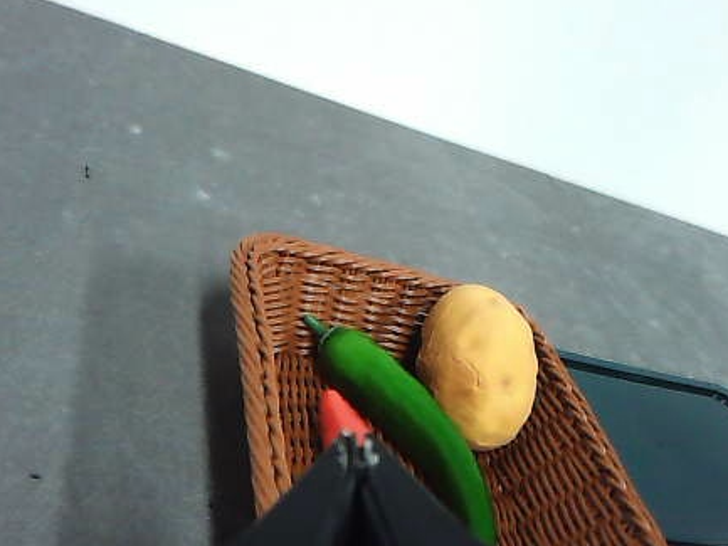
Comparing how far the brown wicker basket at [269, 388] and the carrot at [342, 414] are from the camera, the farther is the carrot.
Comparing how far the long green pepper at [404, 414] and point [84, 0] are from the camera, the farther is point [84, 0].
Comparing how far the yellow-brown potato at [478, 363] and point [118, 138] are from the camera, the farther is point [118, 138].
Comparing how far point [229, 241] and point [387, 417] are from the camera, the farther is point [229, 241].
